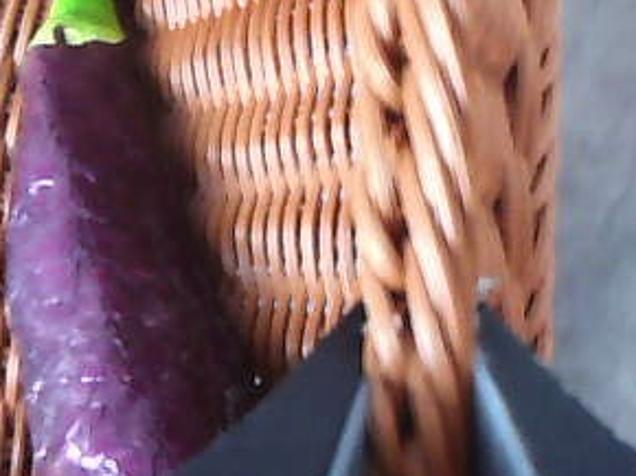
(1) Give me the depth of point (242, 16). (in inches)
Solution: 9.6 in
(2) Could you estimate how far point (487, 389) is from the camera? (in inches)
Solution: 4.2 in
(3) The purple eggplant at (108, 270) closer than point (621, 466)? Answer yes or no.
Solution: no
(4) Depth reading at point (566, 457)? (in inches)
Solution: 3.6 in
(5) Given 6 in, is point (244, 196) nearer the camera than that? Answer yes or no.
Solution: no
(6) Identify the one closer to the camera: point (573, 251) or point (452, 170).
Solution: point (452, 170)
(7) How far apart are point (487, 389) and the purple eggplant at (108, 270) in real space, point to point? (in inches)
Solution: 5.0 in
(8) Give the 3D distance separating point (566, 457) and point (452, 170). (in inches)
Solution: 1.4 in
